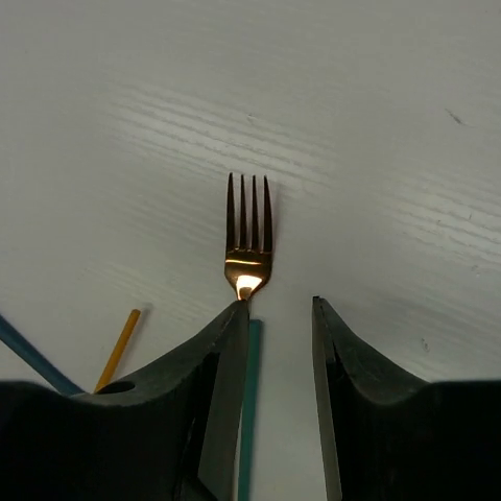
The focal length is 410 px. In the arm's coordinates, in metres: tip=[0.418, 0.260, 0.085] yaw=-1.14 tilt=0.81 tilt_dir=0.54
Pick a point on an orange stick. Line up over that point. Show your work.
Orange stick: at (121, 343)
Where the gripper would land: (297, 285)
Offset right in the image ≈ -0.092 m
Offset up in the image ≈ -0.030 m
Image right, in the arm's axes = (cos(yaw), sin(yaw)) = (cos(-1.14), sin(-1.14)) = (0.418, -0.909)
Image up, in the arm's axes = (-sin(yaw), cos(yaw)) = (0.909, 0.418)
Move = offset right × image right + offset up × image up = -0.092 × (0.418, -0.909) + (-0.030) × (0.909, 0.418) = (-0.066, 0.071) m
Target = tip + move = (0.418, 0.260) + (-0.066, 0.071) = (0.352, 0.331) m
Length of the move = √((-0.066)² + 0.071²) = 0.097 m
Lined up before moving (within 0.02 m)? 0.097 ≥ 0.02, so no
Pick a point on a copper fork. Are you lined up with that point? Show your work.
Copper fork: at (248, 260)
Where the gripper would land: (297, 285)
Offset right in the image ≈ -0.023 m
Offset up in the image ≈ 0.013 m
Image right, in the arm's axes = (cos(yaw), sin(yaw)) = (cos(-1.14), sin(-1.14)) = (0.418, -0.909)
Image up, in the arm's axes = (-sin(yaw), cos(yaw)) = (0.909, 0.418)
Move = offset right × image right + offset up × image up = -0.023 × (0.418, -0.909) + 0.013 × (0.909, 0.418) = (0.002, 0.026) m
Target = tip + move = (0.418, 0.260) + (0.002, 0.026) = (0.420, 0.286) m
Length of the move = √(0.002² + 0.026²) = 0.026 m
Lined up (within 0.02 m)? 0.026 ≥ 0.02, so no
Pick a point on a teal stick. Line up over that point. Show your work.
Teal stick: at (248, 467)
Where the gripper would land: (297, 285)
Offset right in the image ≈ -0.029 m
Offset up in the image ≈ -0.098 m
Image right, in the arm's axes = (cos(yaw), sin(yaw)) = (cos(-1.14), sin(-1.14)) = (0.418, -0.909)
Image up, in the arm's axes = (-sin(yaw), cos(yaw)) = (0.909, 0.418)
Move = offset right × image right + offset up × image up = -0.029 × (0.418, -0.909) + (-0.098) × (0.909, 0.418) = (-0.101, -0.015) m
Target = tip + move = (0.418, 0.260) + (-0.101, -0.015) = (0.317, 0.245) m
Length of the move = √((-0.101)² + (-0.015)²) = 0.102 m
Lined up before moving (within 0.02 m)? 0.102 ≥ 0.02, so no
